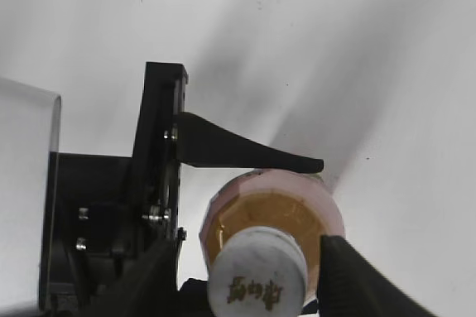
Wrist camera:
> If the photo were flipped upside down, which of the bottle near (x=267, y=219) or the white cap near (x=258, y=273) would end up nearer the top edge?
the white cap
> Cropping in from just one edge, from which edge, bottom or top, would the bottle near (x=267, y=219) survive longer than the white cap near (x=258, y=273)?
bottom
